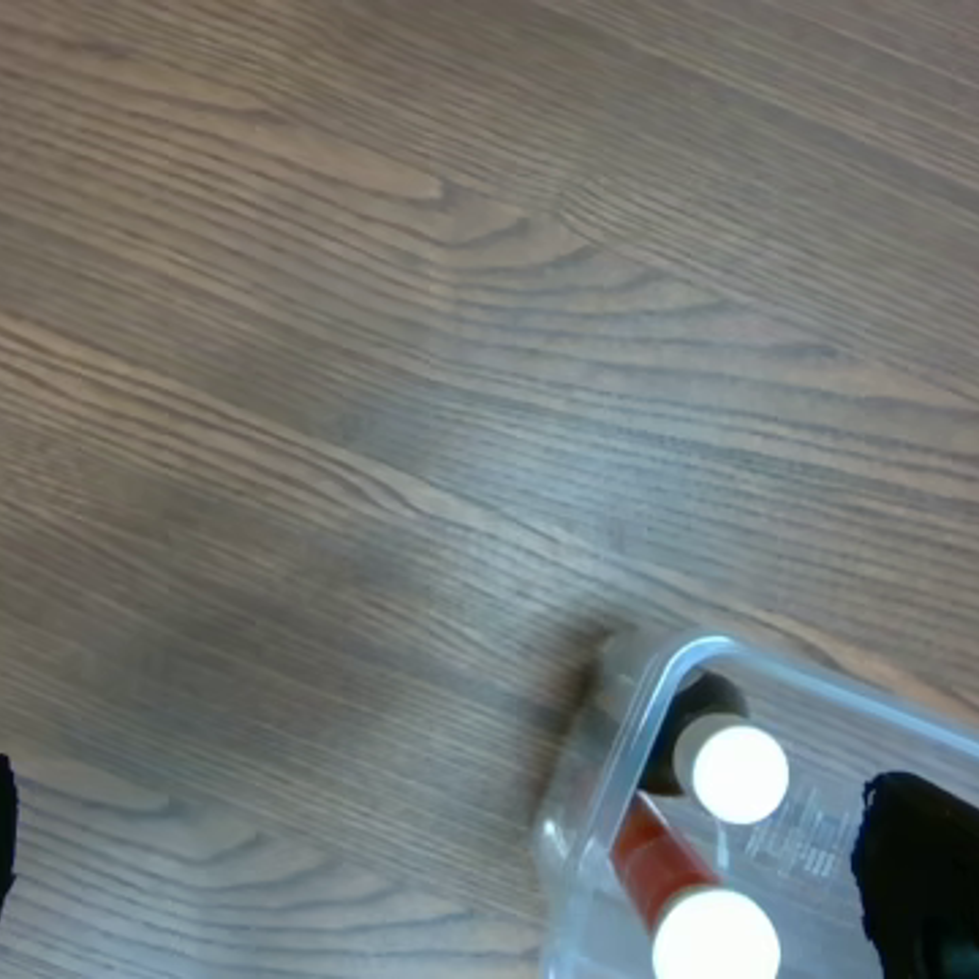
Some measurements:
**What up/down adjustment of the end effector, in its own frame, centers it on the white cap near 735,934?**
Down: 140 mm.

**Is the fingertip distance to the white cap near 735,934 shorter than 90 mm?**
No.

